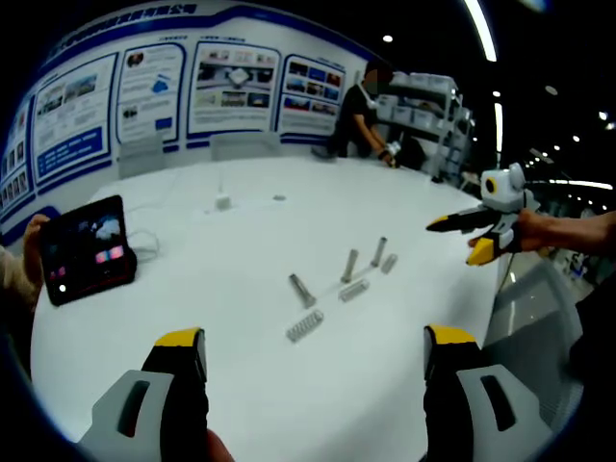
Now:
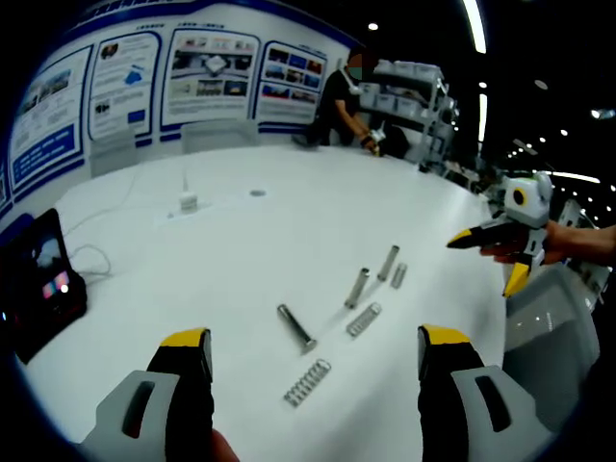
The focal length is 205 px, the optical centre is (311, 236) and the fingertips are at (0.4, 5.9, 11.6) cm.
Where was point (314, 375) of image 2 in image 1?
[310, 321]
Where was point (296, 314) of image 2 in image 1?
[303, 281]
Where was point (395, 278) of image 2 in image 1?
[385, 265]
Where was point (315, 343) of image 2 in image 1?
[314, 301]
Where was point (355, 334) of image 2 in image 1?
[346, 299]
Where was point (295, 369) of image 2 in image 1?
[297, 316]
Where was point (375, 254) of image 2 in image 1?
[372, 247]
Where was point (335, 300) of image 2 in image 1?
[334, 276]
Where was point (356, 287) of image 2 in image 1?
[348, 264]
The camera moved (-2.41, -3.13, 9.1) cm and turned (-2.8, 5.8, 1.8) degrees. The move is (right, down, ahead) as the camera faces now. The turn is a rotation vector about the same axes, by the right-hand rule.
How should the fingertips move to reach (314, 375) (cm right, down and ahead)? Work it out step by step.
In image 1: (310, 321)
Lens distortion: too large to triangulate
Depth by eye ~ 15.9 cm
Right of the camera ~ 0.3 cm
Down from the camera ~ 13.1 cm
Offset = (right, down, depth) - fingertips = (0.3, 13.1, 15.9) - (0.4, 5.9, 11.6) = (-0.1, 7.2, 4.3) cm
Would the fingertips close on that exact spot? no
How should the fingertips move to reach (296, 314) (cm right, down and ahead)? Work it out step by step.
In image 1: (303, 281)
Lens distortion: small
Without the rotation = (303, 281) rotated by (2.8, -5.8, -1.8) degrees = (284, 271)
Parallax in y = 271 - 314 = -43 px
Pixels from centre = 271 - 236 = 35 px
Depth = (focal length * move down - pixels from centre * move ahead) / parallax = (205 * (-3.13) - 35 * 9.1) / (-43) = (-641.65 - 318.5) / (-43) = -960.15 / (-43) = 22.3 cm
Right of the camera ~ -1.7 cm
Down from the camera ~ 9.1 cm
Offset = (right, down, depth) - fingertips = (-1.7, 9.1, 22.3) - (0.4, 5.9, 11.6) = (-2.1, 3.2, 10.7) cm
Would the fingertips close on that exact spot? no
